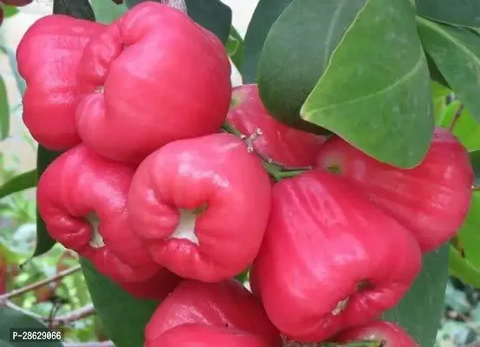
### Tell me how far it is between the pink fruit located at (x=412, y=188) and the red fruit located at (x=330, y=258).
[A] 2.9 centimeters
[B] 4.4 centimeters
[B] 4.4 centimeters

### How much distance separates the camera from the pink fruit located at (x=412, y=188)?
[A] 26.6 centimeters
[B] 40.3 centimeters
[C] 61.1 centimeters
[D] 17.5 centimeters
[B] 40.3 centimeters

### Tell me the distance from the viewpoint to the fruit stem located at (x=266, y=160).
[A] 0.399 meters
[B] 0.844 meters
[A] 0.399 meters

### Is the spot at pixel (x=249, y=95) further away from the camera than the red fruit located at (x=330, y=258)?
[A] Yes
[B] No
[A] Yes

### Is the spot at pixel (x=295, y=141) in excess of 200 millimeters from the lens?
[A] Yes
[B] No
[A] Yes

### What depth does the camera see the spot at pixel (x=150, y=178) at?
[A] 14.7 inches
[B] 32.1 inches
[A] 14.7 inches

